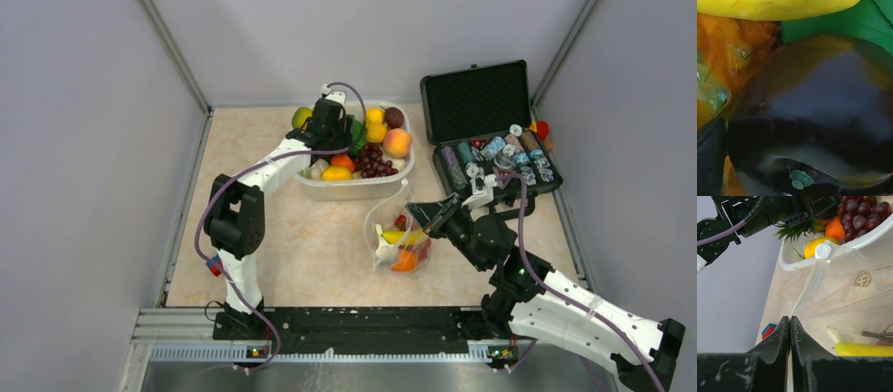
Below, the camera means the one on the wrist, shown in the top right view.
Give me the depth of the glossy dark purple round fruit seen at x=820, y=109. The camera is separated from the glossy dark purple round fruit seen at x=820, y=109 by 120 mm.
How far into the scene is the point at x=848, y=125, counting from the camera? The depth of the point at x=848, y=125 is 120 mm.
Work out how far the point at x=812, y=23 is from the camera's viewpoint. Measured from the camera, the point at x=812, y=23 is 171 mm away.
